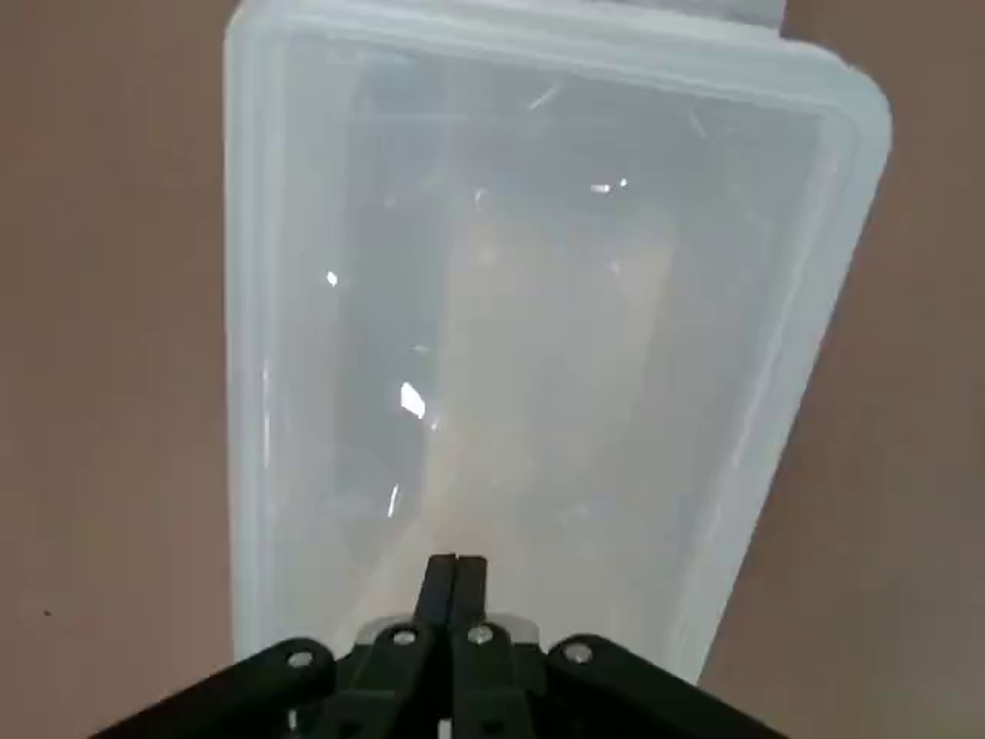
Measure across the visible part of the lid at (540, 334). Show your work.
Real size ≈ 26.8 cm
Edge pixels: (229, 318), (816, 350)
Size in the image = √((816 − 229)² + (350 − 318)²) = 588 px
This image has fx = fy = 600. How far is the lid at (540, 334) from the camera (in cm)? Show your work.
Distance = focal length × real size ÷ size in the image = 600 × 26.8 ÷ 588 = 27.3 cm
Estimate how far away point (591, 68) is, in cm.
20.4
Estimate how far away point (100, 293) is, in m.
0.283
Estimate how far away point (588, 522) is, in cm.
29.7
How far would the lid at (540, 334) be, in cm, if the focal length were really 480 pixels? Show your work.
Distance = focal length × real size ÷ size in the image = 480 × 26.8 ÷ 588 = 21.9 cm
